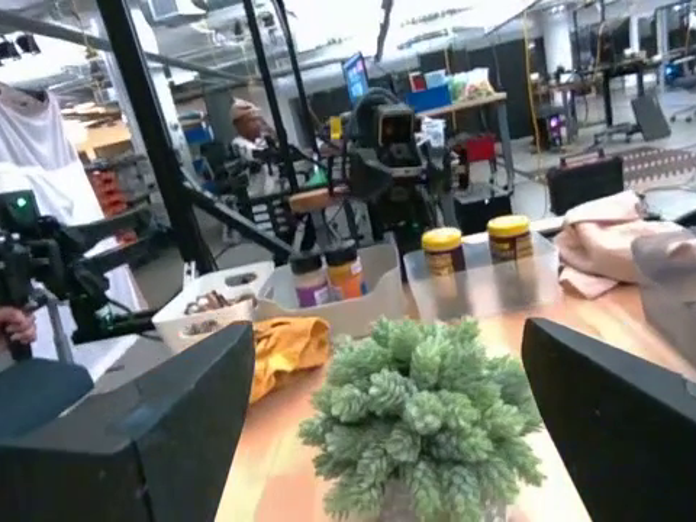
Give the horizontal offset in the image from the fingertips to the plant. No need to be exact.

Right by 0.03 m

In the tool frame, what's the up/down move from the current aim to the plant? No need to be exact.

Down by 0.10 m

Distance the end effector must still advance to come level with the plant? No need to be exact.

Roughly 0.10 m

